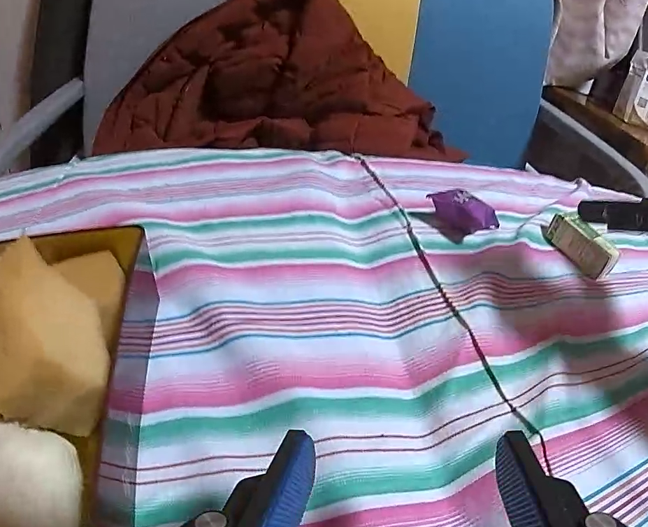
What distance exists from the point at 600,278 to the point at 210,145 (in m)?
0.610

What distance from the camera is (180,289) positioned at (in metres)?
0.276

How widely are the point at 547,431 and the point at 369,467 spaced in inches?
4.14

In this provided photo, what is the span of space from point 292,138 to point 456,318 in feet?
1.807

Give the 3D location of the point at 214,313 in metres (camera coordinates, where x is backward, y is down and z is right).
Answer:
(-0.260, 0.029, -0.069)

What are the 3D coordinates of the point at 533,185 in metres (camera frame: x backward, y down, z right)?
(-0.486, -0.105, 0.256)

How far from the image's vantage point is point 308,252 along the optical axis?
319 millimetres

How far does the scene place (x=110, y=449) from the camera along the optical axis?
14.4 cm

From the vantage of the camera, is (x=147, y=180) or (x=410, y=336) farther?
(x=147, y=180)

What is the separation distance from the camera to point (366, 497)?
0.173m

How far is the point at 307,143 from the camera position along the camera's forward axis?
720 millimetres

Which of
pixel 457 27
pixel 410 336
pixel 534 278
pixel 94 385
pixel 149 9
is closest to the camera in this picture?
pixel 94 385

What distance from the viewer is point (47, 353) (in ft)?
0.466

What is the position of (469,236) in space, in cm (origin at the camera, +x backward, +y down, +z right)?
(-36.1, -2.5, 12.6)

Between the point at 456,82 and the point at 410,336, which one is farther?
the point at 456,82

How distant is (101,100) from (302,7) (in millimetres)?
481

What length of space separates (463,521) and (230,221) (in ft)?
0.902

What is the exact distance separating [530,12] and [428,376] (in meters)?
1.059

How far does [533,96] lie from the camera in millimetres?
962

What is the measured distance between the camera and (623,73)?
40.44 inches

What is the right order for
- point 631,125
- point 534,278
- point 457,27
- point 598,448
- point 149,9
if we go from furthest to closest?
point 631,125
point 457,27
point 149,9
point 534,278
point 598,448

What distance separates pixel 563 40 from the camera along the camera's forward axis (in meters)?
1.020

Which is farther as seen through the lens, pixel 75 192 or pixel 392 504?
pixel 75 192
